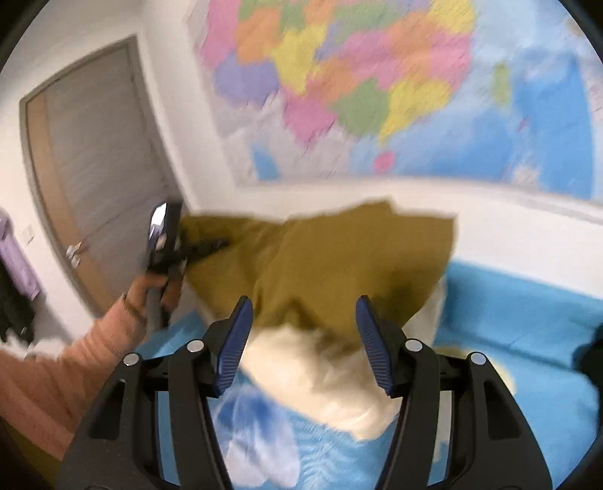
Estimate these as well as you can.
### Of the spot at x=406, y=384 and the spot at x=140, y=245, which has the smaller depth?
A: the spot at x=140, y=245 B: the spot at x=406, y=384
B: the spot at x=406, y=384

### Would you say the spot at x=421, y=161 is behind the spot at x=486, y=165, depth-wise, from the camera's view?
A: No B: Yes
B: Yes

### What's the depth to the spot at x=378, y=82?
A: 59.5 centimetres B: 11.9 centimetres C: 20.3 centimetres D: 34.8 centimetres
C: 20.3 centimetres

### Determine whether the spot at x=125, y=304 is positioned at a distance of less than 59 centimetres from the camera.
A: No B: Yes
B: Yes

